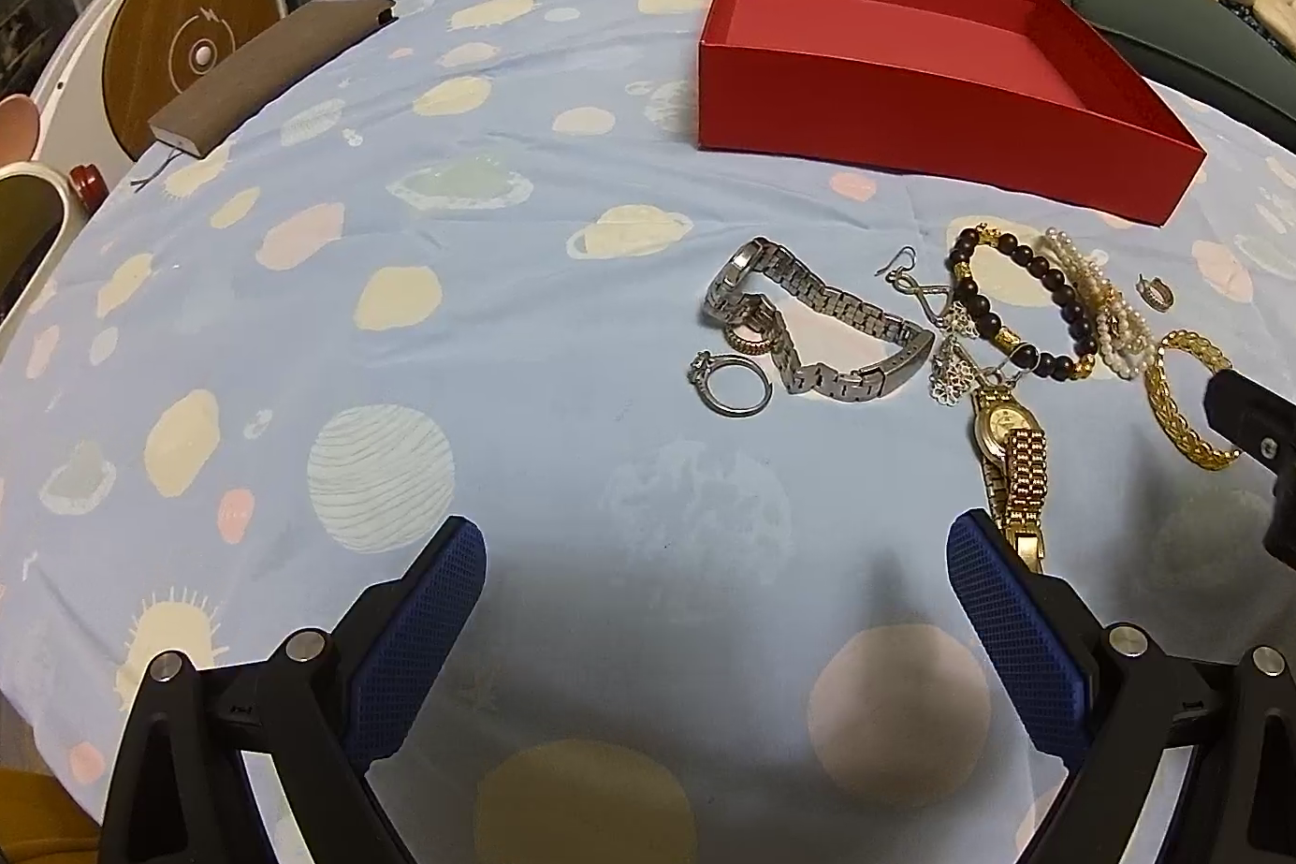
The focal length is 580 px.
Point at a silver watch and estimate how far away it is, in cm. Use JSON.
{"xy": [733, 304], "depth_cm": 17.5}
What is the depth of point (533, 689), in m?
0.116
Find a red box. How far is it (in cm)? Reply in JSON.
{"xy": [1024, 114], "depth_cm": 19.7}
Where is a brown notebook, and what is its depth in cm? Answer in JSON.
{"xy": [322, 30], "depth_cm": 33.0}
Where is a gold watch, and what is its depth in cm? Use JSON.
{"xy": [1008, 435], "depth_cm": 15.0}
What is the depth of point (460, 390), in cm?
16.3
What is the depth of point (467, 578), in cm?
10.3
